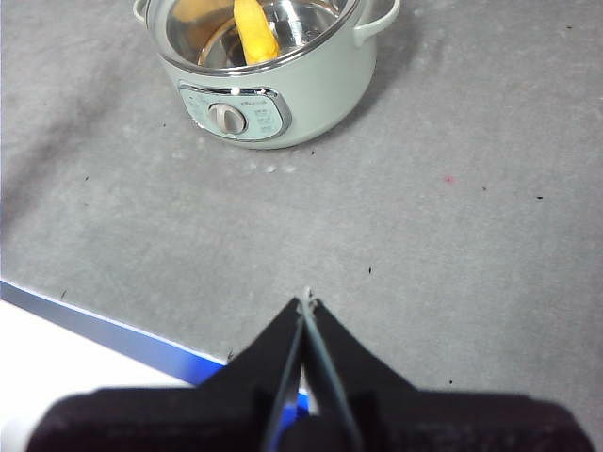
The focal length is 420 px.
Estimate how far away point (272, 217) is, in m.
0.48
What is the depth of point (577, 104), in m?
0.47
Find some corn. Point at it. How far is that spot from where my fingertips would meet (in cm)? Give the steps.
Where the fingertips would meet: pixel (308, 306), depth ≈ 13.4 cm
Corn: pixel (253, 31), depth ≈ 48.9 cm
Forward = object depth - fingertip depth = 48.9 - 13.4 = 35.5 cm
Right of the fingertips ≈ -6.3 cm
Down from the fingertips ≈ -24.8 cm
Straight-line distance = √(forward² + right² + down²) = √(35.5² + (-6.3)² + (-24.8)²) = 43.8 cm
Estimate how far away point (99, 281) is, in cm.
48.5
